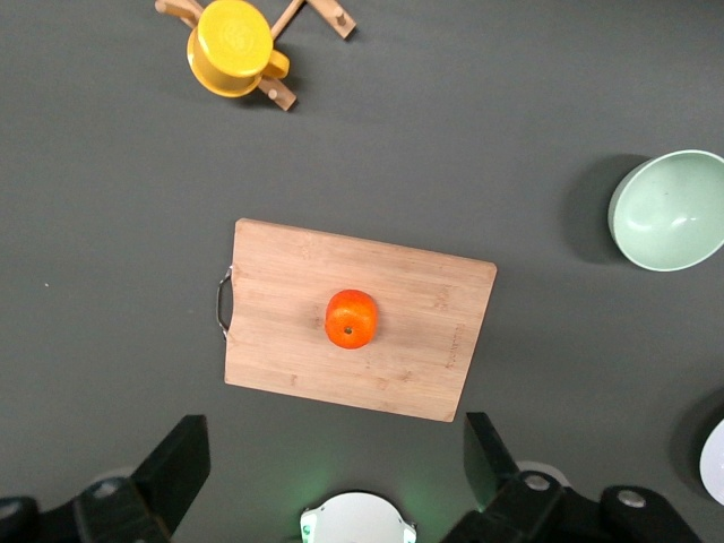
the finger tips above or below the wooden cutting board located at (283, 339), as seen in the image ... below
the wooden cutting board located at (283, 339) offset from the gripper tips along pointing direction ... 42.4 cm
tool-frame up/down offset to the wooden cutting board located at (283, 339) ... down 6.1 cm
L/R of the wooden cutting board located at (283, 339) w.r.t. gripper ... left
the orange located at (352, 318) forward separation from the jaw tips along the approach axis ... 34.6 cm
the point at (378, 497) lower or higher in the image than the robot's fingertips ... lower
